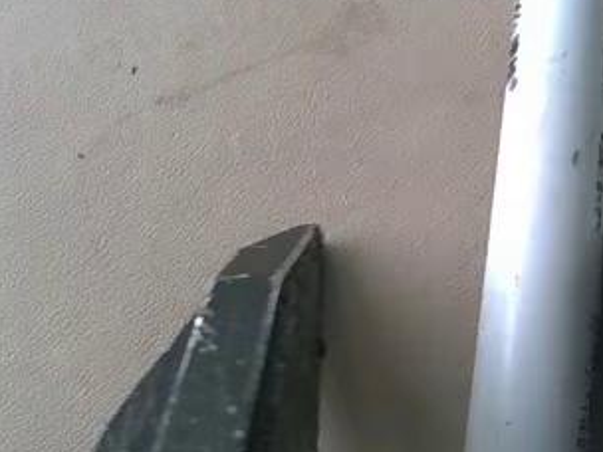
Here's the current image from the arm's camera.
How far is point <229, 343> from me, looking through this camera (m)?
It's roughly 0.074 metres from the lens.
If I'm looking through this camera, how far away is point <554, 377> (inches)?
Depth: 3.3 inches.
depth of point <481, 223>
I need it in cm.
I'd estimate 10.3 centimetres.
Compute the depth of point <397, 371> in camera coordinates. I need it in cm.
About 9.7 centimetres from the camera.
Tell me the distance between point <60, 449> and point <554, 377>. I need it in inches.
Best guess: 2.4 inches.
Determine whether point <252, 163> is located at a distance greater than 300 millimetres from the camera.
No
